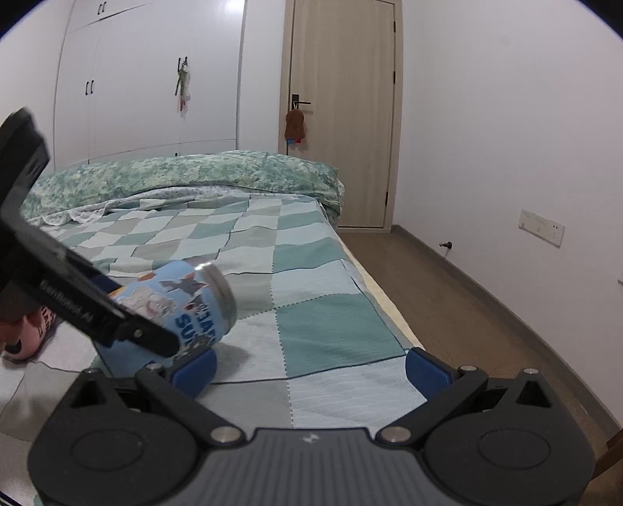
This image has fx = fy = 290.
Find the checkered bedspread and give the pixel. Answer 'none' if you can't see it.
(331,323)
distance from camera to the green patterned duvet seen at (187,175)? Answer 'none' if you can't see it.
Approximately 0.86 metres.
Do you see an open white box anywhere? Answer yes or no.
No.
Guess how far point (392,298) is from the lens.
Approximately 1.39 metres.
